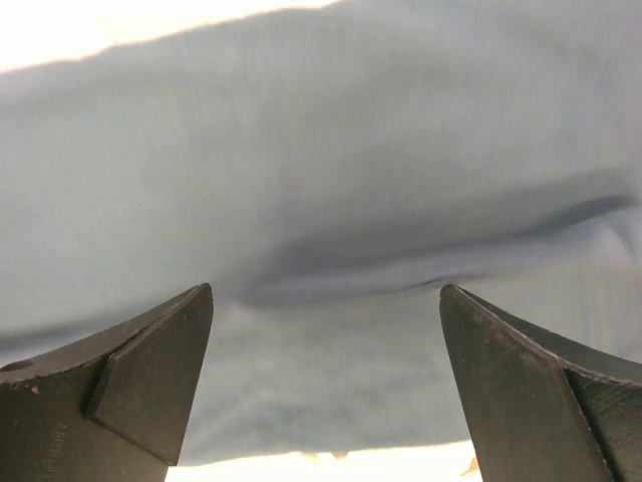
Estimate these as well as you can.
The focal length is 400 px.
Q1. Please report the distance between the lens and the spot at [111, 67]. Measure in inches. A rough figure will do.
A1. about 7 in

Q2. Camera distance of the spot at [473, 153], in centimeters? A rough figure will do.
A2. about 17 cm

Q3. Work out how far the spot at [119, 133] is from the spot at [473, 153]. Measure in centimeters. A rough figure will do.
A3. about 16 cm

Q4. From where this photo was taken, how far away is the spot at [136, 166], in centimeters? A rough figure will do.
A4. about 19 cm

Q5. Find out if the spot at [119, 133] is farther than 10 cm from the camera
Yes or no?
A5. yes

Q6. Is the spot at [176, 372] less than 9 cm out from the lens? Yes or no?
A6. no

